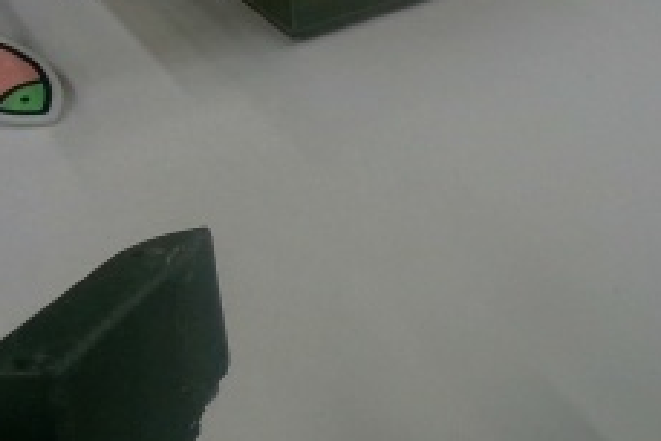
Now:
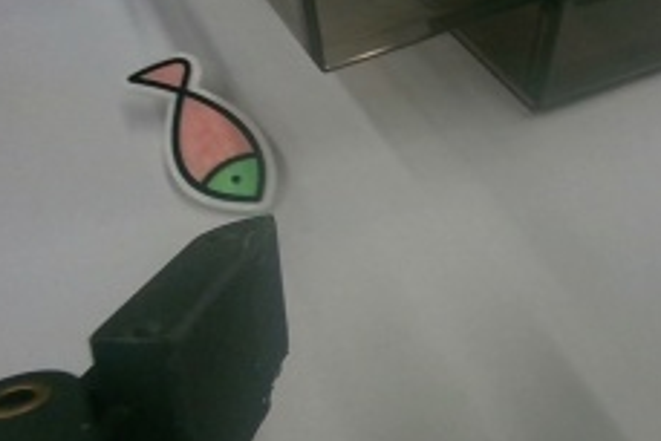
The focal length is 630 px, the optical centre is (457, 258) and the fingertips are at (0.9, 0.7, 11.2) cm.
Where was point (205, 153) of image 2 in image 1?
out of view
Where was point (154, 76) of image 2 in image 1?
out of view
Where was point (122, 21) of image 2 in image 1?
out of view
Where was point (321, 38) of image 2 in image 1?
out of view
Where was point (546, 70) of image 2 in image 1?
out of view
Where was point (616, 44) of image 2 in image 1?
out of view
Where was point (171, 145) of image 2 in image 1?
out of view
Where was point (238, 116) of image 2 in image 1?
[26, 53]
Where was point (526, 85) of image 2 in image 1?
[282, 15]
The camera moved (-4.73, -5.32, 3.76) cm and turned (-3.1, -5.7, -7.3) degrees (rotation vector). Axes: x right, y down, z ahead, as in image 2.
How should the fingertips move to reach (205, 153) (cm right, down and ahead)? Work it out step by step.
Same point in image 1: out of view, so can't triangulate
Depth by eye ≈ 15.9 cm
Right of the camera = (x - centre x) · depth / focal length = (205 - 457) · 15.9 / 630 = -6.4 cm
Down from the camera = (y - centre y) · depth / focal length = (153 - 258) · 15.9 / 630 = -2.6 cm
Offset = (right, down, depth) - fingertips = (-6.4, -2.6, 15.9) - (0.9, 0.7, 11.2) = (-7.3, -3.3, 4.7) cm
If I closed now, would that point be between the fingertips? no
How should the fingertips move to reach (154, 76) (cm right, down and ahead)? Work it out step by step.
Same point in image 1: out of view, so can't triangulate
Depth by eye ≈ 16.8 cm
Right of the camera = (x - centre x) · depth / focal length = (154 - 457) · 16.8 / 630 = -8.1 cm
Down from the camera = (y - centre y) · depth / focal length = (76 - 258) · 16.8 / 630 = -4.9 cm
Offset = (right, down, depth) - fingertips = (-8.1, -4.9, 16.8) - (0.9, 0.7, 11.2) = (-9.0, -5.6, 5.6) cm
If I closed now, would that point be between the fingertips? no
